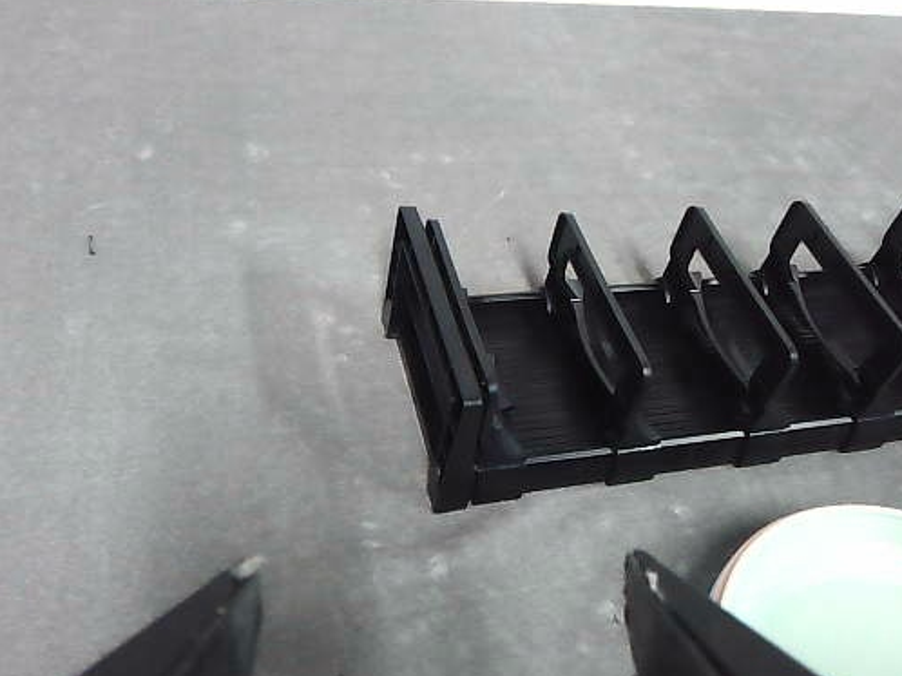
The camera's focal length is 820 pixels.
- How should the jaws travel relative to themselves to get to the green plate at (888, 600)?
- right: 200 millimetres, down: 152 millimetres, forward: 211 millimetres
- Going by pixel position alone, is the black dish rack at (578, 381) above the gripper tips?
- yes
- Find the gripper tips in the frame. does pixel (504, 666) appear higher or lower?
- lower
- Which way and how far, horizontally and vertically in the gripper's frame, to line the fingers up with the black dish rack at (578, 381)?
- right: 67 millimetres, down: 74 millimetres
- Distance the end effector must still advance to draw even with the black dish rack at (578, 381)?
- about 287 millimetres
